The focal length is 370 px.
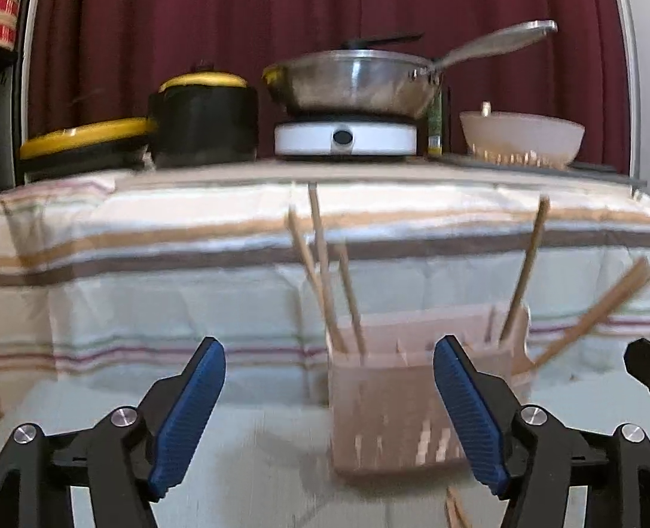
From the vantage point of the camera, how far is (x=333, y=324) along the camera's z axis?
28.7 centimetres

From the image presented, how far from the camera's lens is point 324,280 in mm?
282

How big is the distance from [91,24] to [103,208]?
749 mm

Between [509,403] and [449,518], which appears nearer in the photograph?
[509,403]

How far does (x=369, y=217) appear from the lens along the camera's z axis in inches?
17.41

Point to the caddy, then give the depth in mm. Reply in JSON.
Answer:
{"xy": [390, 402], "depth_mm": 258}

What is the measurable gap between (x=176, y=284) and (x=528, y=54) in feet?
3.466

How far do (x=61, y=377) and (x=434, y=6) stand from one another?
3.908 ft

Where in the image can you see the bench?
[330, 235]

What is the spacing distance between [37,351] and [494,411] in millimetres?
712

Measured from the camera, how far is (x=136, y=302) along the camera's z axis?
0.477 metres

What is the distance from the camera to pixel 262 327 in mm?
480

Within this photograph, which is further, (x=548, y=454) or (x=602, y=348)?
(x=602, y=348)

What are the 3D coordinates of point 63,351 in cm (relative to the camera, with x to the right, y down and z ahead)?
(-43.0, 14.9, 48.4)

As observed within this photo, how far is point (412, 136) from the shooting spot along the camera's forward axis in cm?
58.5

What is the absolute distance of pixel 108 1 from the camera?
2.386ft

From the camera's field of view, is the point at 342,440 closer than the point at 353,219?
Yes

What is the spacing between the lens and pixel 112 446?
6.5cm

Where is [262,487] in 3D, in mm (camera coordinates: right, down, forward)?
(-57, 204, 288)
